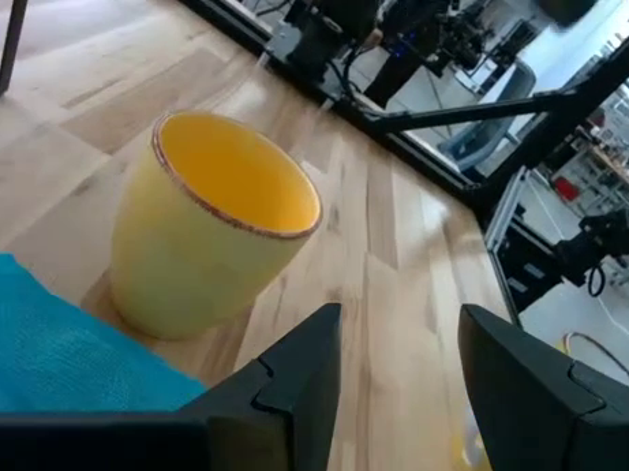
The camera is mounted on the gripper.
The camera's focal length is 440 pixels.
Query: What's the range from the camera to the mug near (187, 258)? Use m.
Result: Around 0.20 m.
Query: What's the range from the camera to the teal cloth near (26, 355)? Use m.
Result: Around 0.19 m.
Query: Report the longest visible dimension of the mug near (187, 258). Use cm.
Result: About 12 cm.
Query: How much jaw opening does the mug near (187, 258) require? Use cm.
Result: About 8 cm across.
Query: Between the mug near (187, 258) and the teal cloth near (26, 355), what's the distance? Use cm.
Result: Roughly 8 cm in a straight line.
